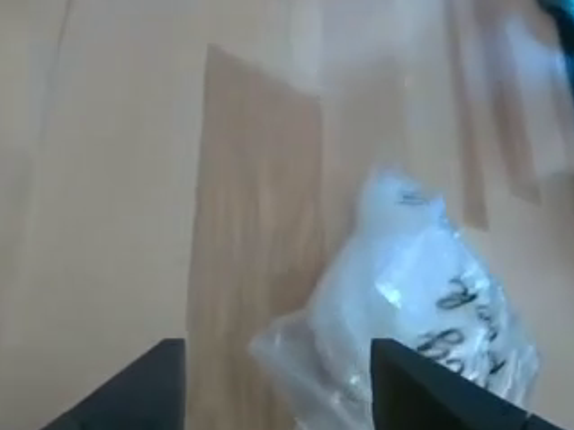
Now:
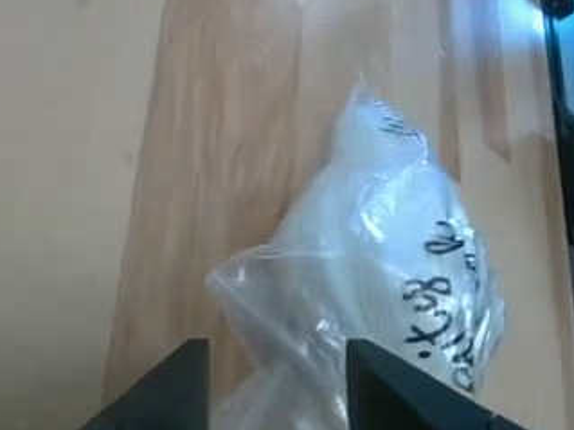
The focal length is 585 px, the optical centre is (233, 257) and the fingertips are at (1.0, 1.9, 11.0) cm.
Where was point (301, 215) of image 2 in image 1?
[327, 284]
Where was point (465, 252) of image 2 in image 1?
[477, 304]
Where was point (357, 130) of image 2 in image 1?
[375, 205]
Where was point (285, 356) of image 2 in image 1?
[320, 407]
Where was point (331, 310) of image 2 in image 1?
[355, 365]
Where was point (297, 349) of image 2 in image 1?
[330, 401]
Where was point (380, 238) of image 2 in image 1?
[395, 299]
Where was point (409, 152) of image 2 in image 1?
[422, 219]
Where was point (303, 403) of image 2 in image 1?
out of view
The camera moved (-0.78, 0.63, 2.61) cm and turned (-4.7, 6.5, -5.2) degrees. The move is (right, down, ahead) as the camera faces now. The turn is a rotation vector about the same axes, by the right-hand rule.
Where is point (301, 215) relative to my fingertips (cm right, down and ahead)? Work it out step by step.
Match in image 1: (327, 284)
Lens distortion: small
Without the rotation = (327, 284) rotated by (4.7, -6.5, 5.2) degrees = (259, 241)
Shift in x = 259 - 301 = -42 px
Pixels from centre = 259 - 233 = 26 px
Depth = (focal length * move right - pixels from centre * move ahead) / shift = (585 * (-0.78) - 26 * 2.61) / (-42) = (-456.3 - 67.86) / (-42) = -524.16 / (-42) = 12.5 cm
Right of the camera = (x - centre x) * depth / focal length = (301 - 233) * 12.5 / 585 = 1.5 cm
Down from the camera = (y - centre y) * depth / focal length = (215 - 257) * 12.5 / 585 = -0.9 cm
From the fingertips = (right, down, depth) - fingertips = (1.5, -0.9, 12.5) - (1.0, 1.9, 11.0) = (0.5, -2.8, 1.5) cm
Between the fingers? no
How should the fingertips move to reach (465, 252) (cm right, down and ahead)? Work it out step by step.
Match in image 1: (477, 304)
Lens distortion: small
Without the rotation = (477, 304) rotated by (4.7, -6.5, 5.2) degrees = (399, 273)
Shift in x = 399 - 465 = -66 px
Pixels from centre = 399 - 233 = 166 px
Depth = (focal length * move right - pixels from centre * move ahead) / shift = (585 * (-0.78) - 166 * 2.61) / (-66) = (-456.3 - 433.26) / (-66) = -889.56 / (-66) = 13.5 cm
Right of the camera = (x - centre x) * depth / focal length = (465 - 233) * 13.5 / 585 = 5.4 cm
Down from the camera = (y - centre y) * depth / focal length = (252 - 257) * 13.5 / 585 = -0.1 cm
From the fingertips = (right, down, depth) - fingertips = (5.4, -0.1, 13.5) - (1.0, 1.9, 11.0) = (4.4, -2.0, 2.5) cm
Between the fingers? no
